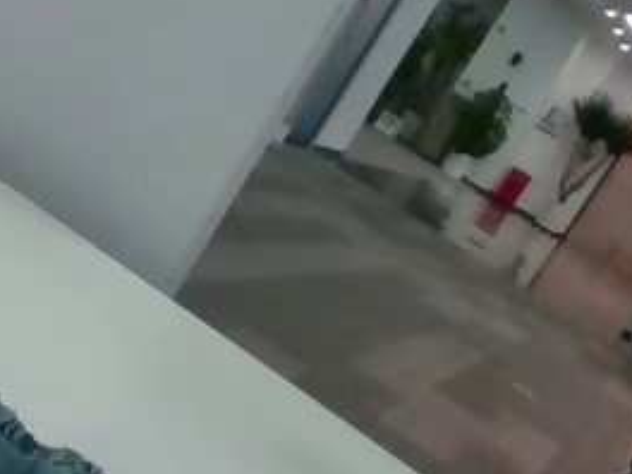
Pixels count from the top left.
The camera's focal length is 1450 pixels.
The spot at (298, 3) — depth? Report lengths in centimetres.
91.4cm.

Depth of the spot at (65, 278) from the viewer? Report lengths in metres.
0.747m.

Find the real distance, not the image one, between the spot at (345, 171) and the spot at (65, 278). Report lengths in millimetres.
5417mm.

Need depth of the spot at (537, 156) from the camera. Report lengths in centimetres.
595.5cm.

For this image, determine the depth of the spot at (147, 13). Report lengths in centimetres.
91.9cm.

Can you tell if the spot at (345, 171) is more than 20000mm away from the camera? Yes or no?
No.

